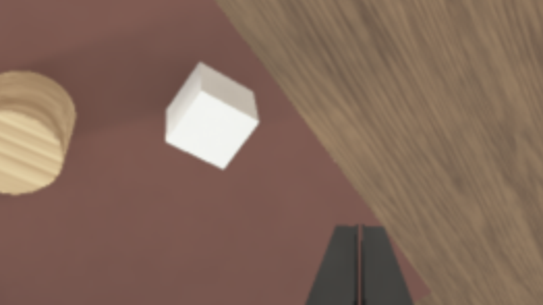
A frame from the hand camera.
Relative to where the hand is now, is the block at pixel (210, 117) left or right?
Looks like left.
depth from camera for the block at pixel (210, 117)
About 11.4 inches from the camera.
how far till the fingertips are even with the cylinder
About 3.2 inches.
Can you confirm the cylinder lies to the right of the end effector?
no
